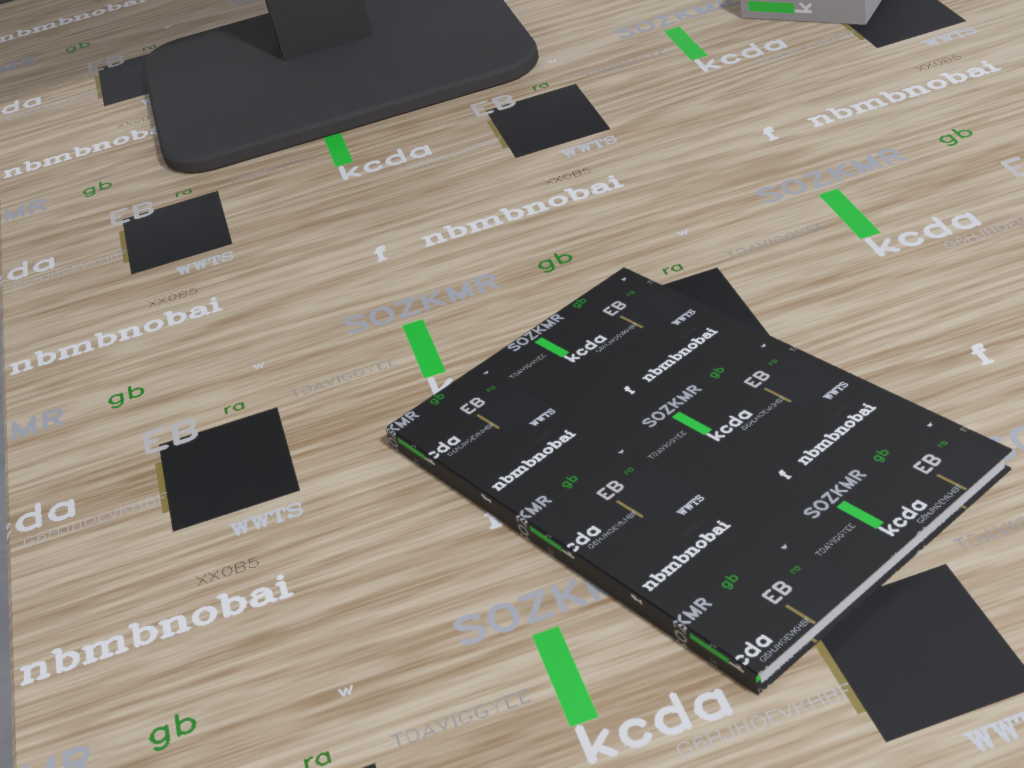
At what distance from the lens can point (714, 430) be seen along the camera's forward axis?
57.8 centimetres

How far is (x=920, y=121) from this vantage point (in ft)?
2.44

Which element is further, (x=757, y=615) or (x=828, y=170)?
(x=828, y=170)

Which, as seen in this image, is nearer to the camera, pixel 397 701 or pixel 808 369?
pixel 397 701

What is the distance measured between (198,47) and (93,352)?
29.9 cm

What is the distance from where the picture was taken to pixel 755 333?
62.0cm

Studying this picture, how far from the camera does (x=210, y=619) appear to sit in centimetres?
56.0

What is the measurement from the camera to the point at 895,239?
2.203 ft

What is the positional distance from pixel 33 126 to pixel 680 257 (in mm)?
441

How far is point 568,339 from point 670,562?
0.14 metres

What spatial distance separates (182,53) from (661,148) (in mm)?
337

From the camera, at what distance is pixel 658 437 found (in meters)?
0.58

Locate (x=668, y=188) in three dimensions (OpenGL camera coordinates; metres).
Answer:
(0.076, 0.095, -0.737)

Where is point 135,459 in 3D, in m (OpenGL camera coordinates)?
(-0.159, -0.032, -0.643)

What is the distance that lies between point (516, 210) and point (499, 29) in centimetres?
18.6

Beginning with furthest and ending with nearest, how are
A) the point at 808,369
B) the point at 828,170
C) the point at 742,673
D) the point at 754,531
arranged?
1. the point at 828,170
2. the point at 808,369
3. the point at 754,531
4. the point at 742,673

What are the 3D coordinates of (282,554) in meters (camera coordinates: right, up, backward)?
(-0.088, -0.065, -0.581)

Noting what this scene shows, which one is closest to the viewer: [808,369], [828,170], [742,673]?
[742,673]

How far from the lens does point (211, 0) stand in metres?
1.02

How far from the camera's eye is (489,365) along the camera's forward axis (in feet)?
2.08

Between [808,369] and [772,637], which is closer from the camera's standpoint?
[772,637]

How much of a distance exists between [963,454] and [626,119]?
0.32 meters

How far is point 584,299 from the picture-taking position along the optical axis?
660 millimetres
